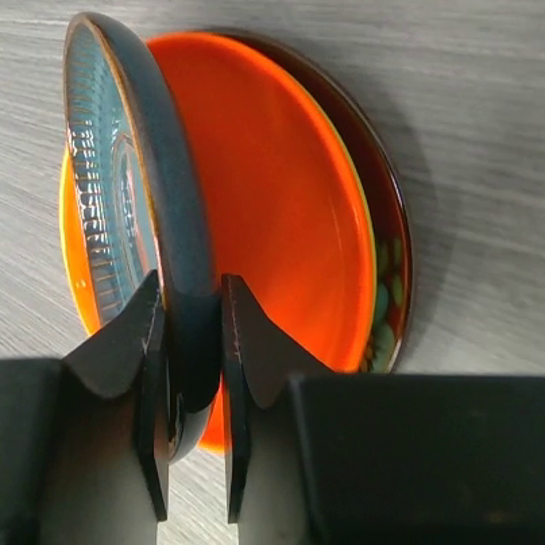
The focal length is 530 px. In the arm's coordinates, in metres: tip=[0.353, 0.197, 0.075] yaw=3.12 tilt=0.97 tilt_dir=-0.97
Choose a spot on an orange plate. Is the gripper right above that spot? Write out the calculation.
Orange plate: at (278, 180)
Where the gripper would land: (269, 264)
Gap right in the image: about 0.003 m
Gap up in the image: about 0.028 m
Image right, in the arm's axes = (cos(yaw), sin(yaw)) = (cos(3.12), sin(3.12)) = (-1.000, 0.022)
Image up, in the arm's axes = (-sin(yaw), cos(yaw)) = (-0.022, -1.000)
Move = gap right * image right + gap up * image up = 0.003 * (-1.000, 0.022) + 0.028 * (-0.022, -1.000) = (-0.004, -0.028) m
New position = tip + move = (0.353, 0.197) + (-0.004, -0.028) = (0.349, 0.169) m
Distance to move = sqrt((-0.004)^2 + (-0.028)^2) = 0.028 m
Lined up (within 0.02 m)? 0.028 >= 0.02, so no
